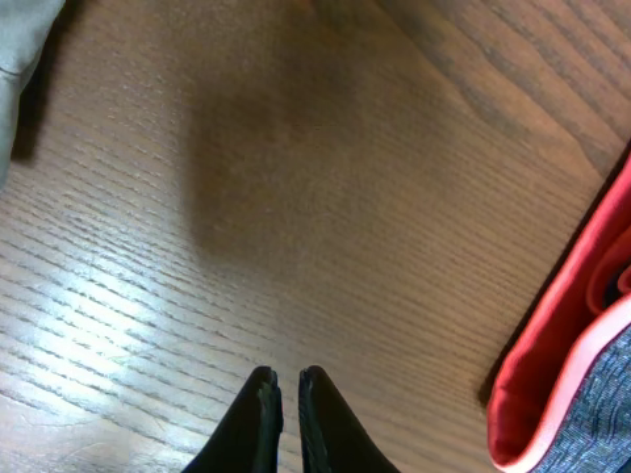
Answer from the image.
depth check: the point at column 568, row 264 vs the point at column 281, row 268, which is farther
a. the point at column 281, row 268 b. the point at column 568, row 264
b
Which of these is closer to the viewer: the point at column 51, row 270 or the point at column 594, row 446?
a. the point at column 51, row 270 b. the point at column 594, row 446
a
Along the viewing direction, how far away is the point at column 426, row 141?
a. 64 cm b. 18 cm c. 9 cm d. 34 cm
b
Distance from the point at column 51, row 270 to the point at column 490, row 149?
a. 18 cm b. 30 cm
a
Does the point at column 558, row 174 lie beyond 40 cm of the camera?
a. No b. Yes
a
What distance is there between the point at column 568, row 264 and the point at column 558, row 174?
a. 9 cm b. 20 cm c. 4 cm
c
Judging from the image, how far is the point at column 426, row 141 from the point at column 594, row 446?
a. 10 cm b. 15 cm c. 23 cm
b
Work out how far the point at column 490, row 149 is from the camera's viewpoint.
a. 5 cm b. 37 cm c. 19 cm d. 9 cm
c
